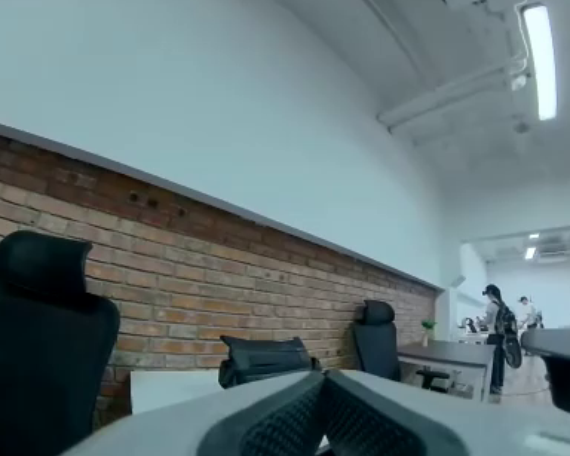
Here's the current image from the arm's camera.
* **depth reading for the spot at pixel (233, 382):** 52 cm
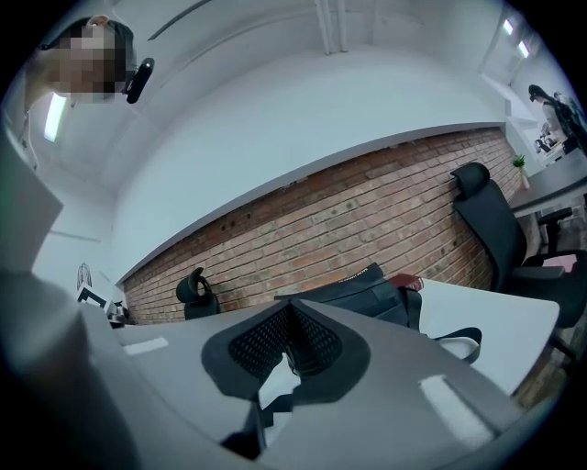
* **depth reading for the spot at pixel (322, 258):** 65 cm
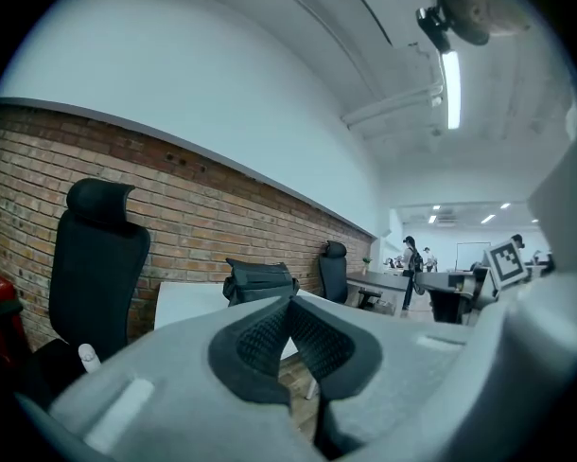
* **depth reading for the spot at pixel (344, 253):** 148 cm
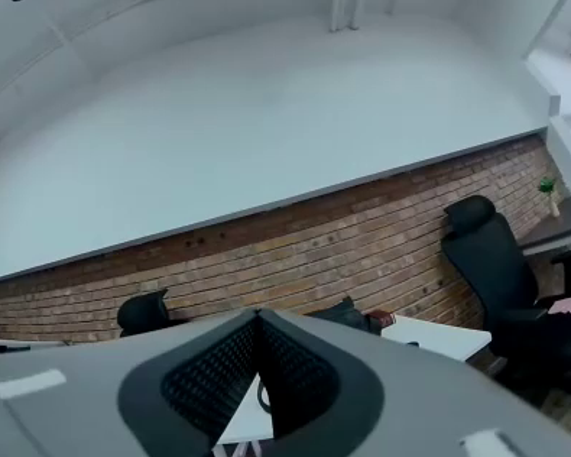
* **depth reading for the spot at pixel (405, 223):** 112 cm
